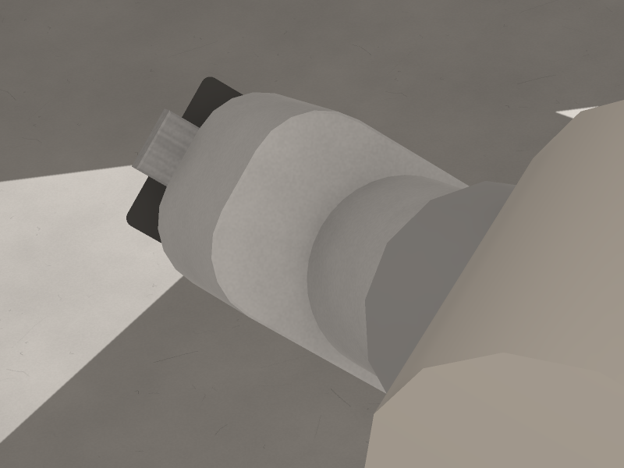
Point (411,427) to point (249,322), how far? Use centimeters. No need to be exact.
about 47 cm
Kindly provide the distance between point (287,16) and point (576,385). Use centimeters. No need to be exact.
about 68 cm
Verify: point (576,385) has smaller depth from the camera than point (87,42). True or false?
true
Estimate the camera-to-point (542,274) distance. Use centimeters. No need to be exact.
about 42 cm
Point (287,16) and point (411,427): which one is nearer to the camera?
point (411,427)
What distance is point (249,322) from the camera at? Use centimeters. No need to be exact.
about 90 cm
